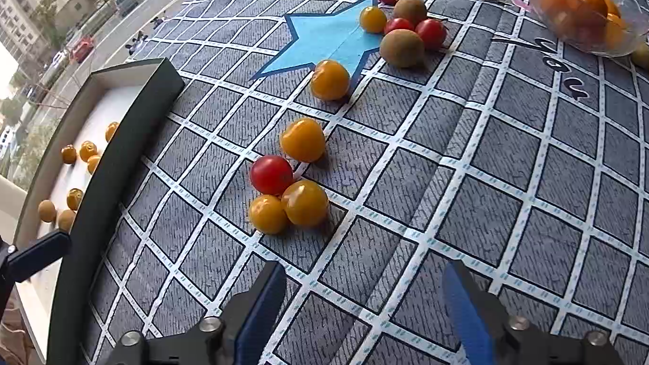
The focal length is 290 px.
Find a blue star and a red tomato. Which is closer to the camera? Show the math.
Blue star: pixel (337, 37), depth ~ 20.5 cm
Red tomato: pixel (271, 174), depth ~ 14.1 cm
Comparison: 14.1 < 20.5
Closer: red tomato
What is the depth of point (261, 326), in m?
0.08
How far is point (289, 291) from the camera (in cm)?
13.3
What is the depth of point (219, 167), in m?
0.17
